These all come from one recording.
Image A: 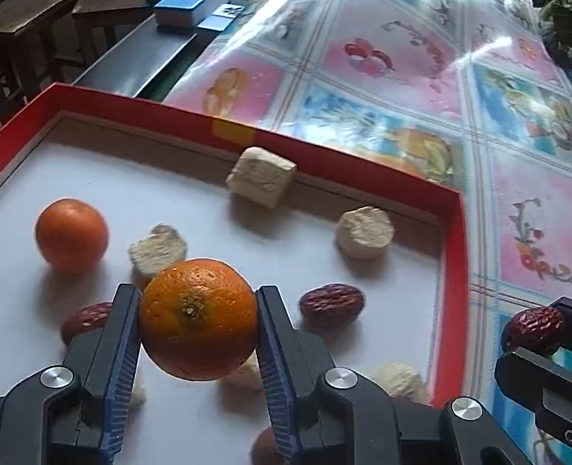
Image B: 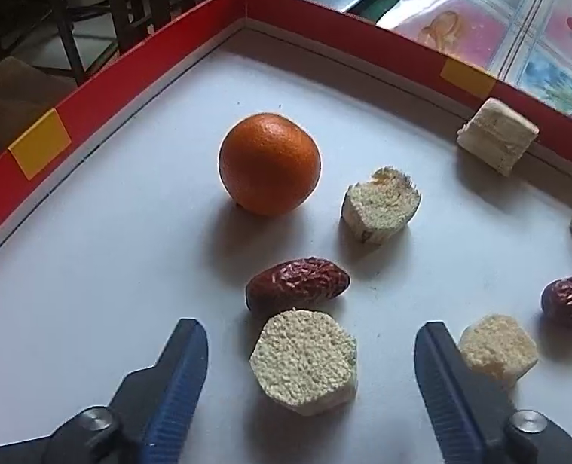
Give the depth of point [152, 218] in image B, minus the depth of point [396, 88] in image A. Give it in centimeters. -16.8
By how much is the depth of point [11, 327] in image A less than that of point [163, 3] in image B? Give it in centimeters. 95.8
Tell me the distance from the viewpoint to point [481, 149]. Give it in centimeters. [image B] 17.8
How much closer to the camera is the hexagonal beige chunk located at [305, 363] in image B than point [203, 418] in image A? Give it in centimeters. 3.7
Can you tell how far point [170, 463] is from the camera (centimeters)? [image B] 8.8
